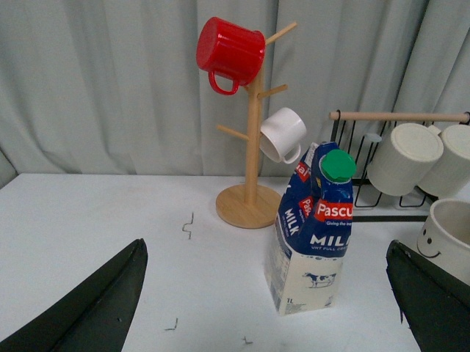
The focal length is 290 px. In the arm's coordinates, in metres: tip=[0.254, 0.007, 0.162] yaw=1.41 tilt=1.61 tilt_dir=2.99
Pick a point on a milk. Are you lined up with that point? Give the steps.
Milk: at (312, 235)
Going straight down, the gripper lands: below the image
Offset right in the image ≈ 0.070 m
Offset up in the image ≈ 0.148 m
Image right, in the arm's axes = (cos(yaw), sin(yaw)) = (cos(1.41), sin(1.41)) = (0.160, 0.987)
Image up, in the arm's axes = (-sin(yaw), cos(yaw)) = (-0.987, 0.160)
Move = offset right × image right + offset up × image up = 0.070 × (0.160, 0.987) + 0.148 × (-0.987, 0.160) = (-0.135, 0.093) m
Target = tip + move = (0.254, 0.007) + (-0.135, 0.093) = (0.119, 0.100) m
Distance to move = √((-0.135)² + 0.093²) = 0.164 m
Lined up (within 0.02 m)? 0.164 ≥ 0.02, so no
